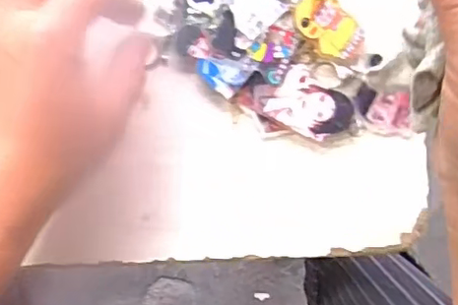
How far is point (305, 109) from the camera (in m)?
0.35
